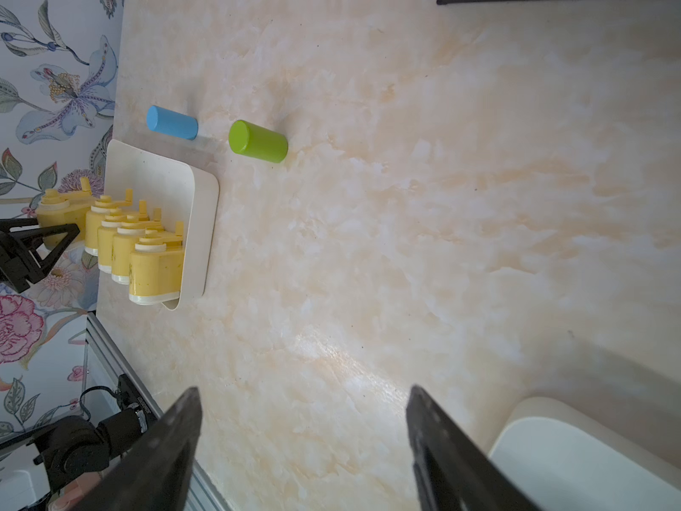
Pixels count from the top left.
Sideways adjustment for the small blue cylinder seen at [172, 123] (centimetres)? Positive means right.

-17

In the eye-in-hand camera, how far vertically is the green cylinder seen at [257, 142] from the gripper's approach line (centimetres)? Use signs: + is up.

+5

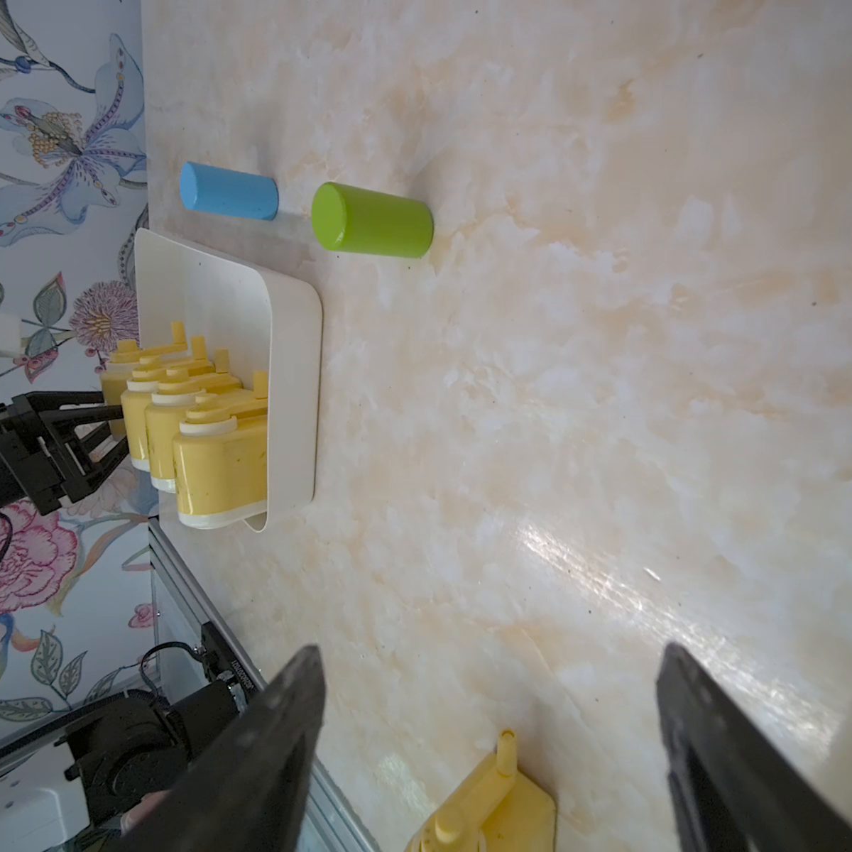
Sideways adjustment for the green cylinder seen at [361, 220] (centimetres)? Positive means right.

-6

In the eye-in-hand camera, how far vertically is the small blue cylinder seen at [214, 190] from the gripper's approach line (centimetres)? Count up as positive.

+7

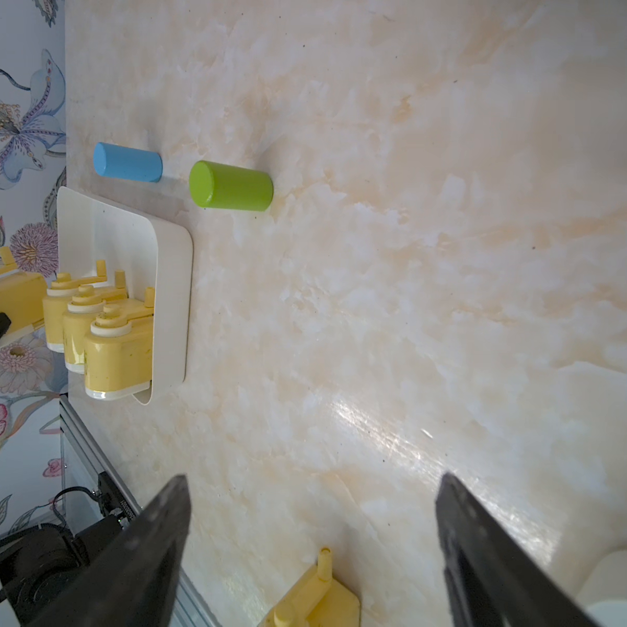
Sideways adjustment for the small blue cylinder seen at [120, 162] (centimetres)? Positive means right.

-19

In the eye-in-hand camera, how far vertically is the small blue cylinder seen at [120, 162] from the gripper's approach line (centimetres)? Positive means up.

+5

